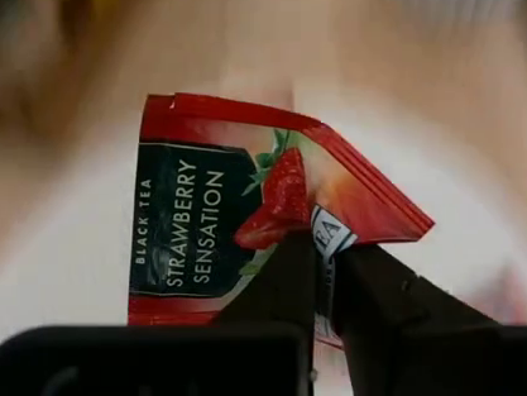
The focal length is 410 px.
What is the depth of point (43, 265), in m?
0.219
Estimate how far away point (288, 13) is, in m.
0.315
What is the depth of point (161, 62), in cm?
27.9
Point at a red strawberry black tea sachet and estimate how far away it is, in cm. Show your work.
Location: (253, 175)
Opposite edges: (135, 207), (429, 226)
Size in pixels = √((429 - 135)² + (226 - 207)²) = 295 px
Real size ≈ 7.2 cm
Distance = focal length × real size / size in pixels = 410 × 7.2 / 295 = 10.0 cm
